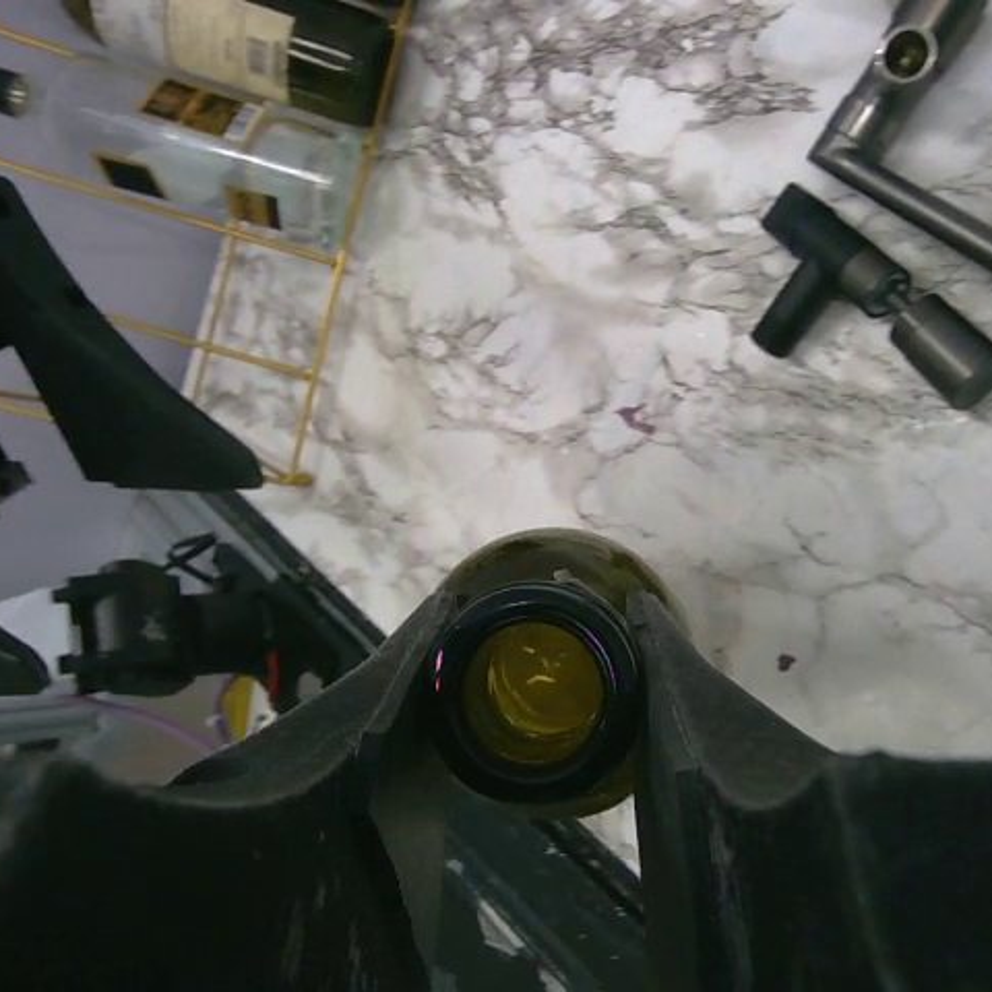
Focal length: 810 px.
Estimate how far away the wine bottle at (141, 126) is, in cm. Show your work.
Physical size: about 8.1 cm
Endpoints: (123, 190), (157, 73)
Size in pixels = sqrt((157 - 123)^2 + (190 - 73)^2) = 122 px
Depth = focal length * physical size / size in pixels = 810 * 8.1 / 122 = 53.8 cm
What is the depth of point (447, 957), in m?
0.07
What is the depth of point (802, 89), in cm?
38.0
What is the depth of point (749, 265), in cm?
39.3
